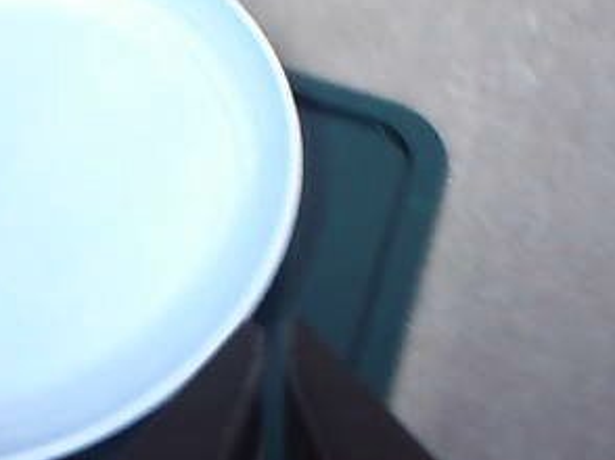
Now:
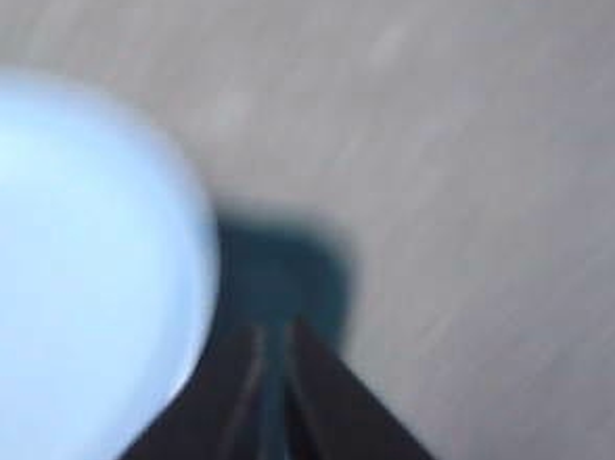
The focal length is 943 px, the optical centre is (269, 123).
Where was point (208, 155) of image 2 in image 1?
[296, 15]
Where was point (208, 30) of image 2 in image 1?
out of view
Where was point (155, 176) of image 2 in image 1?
[246, 38]
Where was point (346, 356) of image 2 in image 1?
[434, 251]
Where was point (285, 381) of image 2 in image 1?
on the gripper
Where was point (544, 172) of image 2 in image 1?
out of view
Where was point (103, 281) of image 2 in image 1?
[183, 147]
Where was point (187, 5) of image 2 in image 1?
out of view
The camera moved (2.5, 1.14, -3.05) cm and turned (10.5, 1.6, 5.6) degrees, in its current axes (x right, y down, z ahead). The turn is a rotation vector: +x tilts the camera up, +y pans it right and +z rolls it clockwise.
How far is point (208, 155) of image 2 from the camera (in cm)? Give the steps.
Same point in image 1: (296, 15)
Lens distortion: small
Corrected for the turn = (296, 15) rotated by (-10.5, -1.6, -5.6) degrees = (267, 187)
Parallax in x = 267 - 208 = 59 px
Pixels from centre = 267 - 269 = -2 px
Depth = (focal length * move right - pixels from centre * move ahead) / parallax = (943 * 2.5 - (-2) * (-3.05)) / 59 = (2357.5 - 6.1) / 59 = 2351.4 / 59 = 39.9 cm
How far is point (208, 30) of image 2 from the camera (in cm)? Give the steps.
Same point in image 1: out of view, so can't triangulate
Depth ~ 45.7 cm
